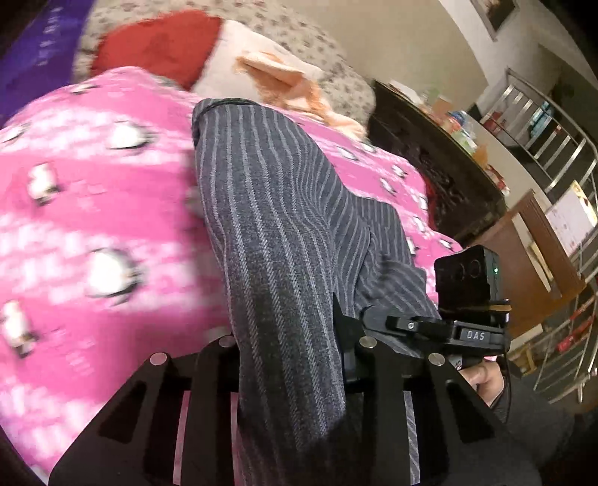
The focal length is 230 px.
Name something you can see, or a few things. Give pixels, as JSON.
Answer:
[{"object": "pink penguin blanket", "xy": [93, 194]}]

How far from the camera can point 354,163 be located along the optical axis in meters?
0.423

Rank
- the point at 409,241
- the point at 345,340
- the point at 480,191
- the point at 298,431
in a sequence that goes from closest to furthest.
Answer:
the point at 298,431, the point at 345,340, the point at 409,241, the point at 480,191

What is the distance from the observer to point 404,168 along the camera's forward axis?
63.2cm

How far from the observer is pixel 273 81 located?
1.794ft

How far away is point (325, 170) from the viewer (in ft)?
0.523

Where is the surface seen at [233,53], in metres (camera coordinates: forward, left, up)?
(0.486, 0.184, 0.562)

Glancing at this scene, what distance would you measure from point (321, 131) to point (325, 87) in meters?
0.533

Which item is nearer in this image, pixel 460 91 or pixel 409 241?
pixel 409 241

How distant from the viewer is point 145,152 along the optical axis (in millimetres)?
176

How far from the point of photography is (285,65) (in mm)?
490

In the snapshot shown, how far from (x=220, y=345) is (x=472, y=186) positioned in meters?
1.002

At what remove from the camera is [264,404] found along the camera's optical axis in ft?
0.200

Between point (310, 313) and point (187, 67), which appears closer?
point (310, 313)

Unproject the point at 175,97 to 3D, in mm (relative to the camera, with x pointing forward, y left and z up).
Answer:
(274, 191, 235)

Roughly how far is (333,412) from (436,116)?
1.394 m

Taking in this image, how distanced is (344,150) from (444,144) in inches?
26.96

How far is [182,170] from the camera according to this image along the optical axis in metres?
0.190
